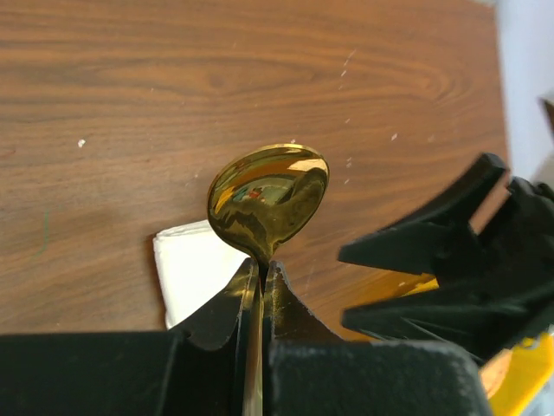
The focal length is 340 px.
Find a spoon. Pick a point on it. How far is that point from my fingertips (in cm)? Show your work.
Where the fingertips would meet: at (263, 266), depth: about 14.8 cm
Spoon: at (266, 194), depth: about 11.7 cm
Forward = object depth - fingertip depth = 11.7 - 14.8 = -3.1 cm
Right of the fingertips: about 0.2 cm
Down from the fingertips: about -3.0 cm
Total distance = sqrt(forward^2 + right^2 + down^2) = sqrt((-3.1)^2 + 0.2^2 + (-3.0)^2) = 4.3 cm
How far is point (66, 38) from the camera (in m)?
0.24
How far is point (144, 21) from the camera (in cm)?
26.7
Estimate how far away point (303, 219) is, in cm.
12.6
